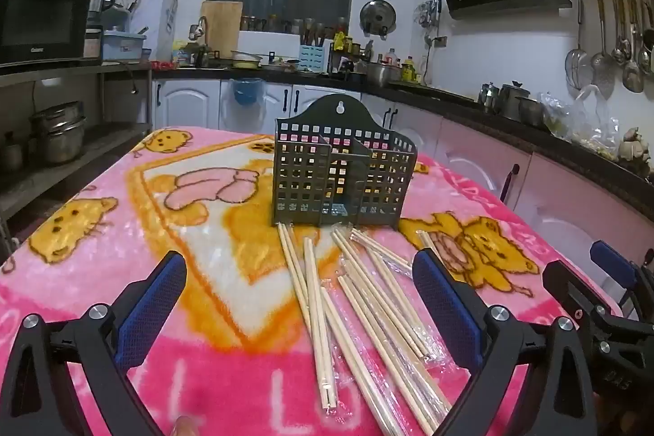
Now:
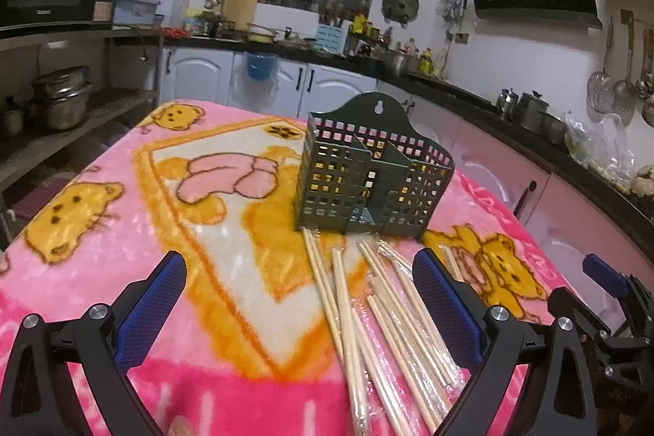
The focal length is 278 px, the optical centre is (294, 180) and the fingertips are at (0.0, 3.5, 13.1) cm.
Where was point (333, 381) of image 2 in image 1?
[301, 352]
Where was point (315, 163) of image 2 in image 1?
[280, 162]
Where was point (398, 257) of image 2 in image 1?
[372, 243]
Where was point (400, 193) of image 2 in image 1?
[366, 183]
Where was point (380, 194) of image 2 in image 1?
[350, 188]
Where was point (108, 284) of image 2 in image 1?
[101, 277]
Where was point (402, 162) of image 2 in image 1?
[364, 152]
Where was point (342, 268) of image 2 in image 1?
[313, 254]
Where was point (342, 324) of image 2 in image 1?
[310, 301]
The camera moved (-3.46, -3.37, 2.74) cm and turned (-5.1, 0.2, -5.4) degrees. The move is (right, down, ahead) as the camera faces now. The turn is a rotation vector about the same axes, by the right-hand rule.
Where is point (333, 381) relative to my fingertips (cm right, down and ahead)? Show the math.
Same point in image 1: (301, 352)
Lens distortion: too large to triangulate
Estimated depth ~ 16.0 cm
Right of the camera ~ 2.8 cm
Down from the camera ~ 14.5 cm
Offset = (right, down, depth) - fingertips = (2.8, 14.5, 16.0) - (0.0, 3.5, 13.1) = (2.8, 11.0, 2.9) cm
Between the fingers? no
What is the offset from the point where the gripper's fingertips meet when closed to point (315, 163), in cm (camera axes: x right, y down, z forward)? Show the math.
Same point in image 1: (280, 162)
Lens distortion: small
Corrected for the turn = (280, 162) rotated by (5.1, -0.2, 5.4) degrees = (282, 136)
Disparity in x = 282 - 315 = -33 px
Pixels from centre = 282 - 294 = -12 px
Depth = (focal length * move right - pixels from centre * move ahead) / disparity = (278 * (-3.46) - (-12) * 2.74) / (-33) = (-961.88 - (-32.88)) / (-33) = -929 / (-33) = 28.2 cm
Right of the camera = (x - centre x) * depth / focal length = (315 - 294) * 28.2 / 278 = 2.1 cm
Down from the camera = (y - centre y) * depth / focal length = (163 - 180) * 28.2 / 278 = -1.7 cm
Offset = (right, down, depth) - fingertips = (2.1, -1.7, 28.2) - (0.0, 3.5, 13.1) = (2.1, -5.2, 15.1) cm
Between the fingers? no
